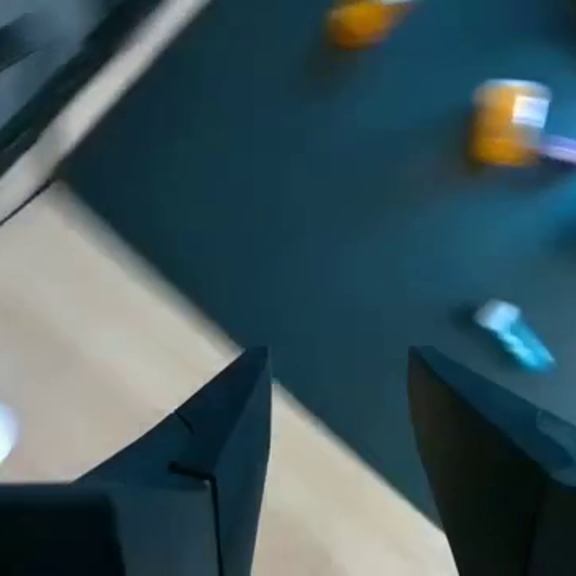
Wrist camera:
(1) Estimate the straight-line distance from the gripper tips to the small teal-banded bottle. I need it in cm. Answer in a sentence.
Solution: The gap between the jaw tips and the small teal-banded bottle is about 35.8 cm.
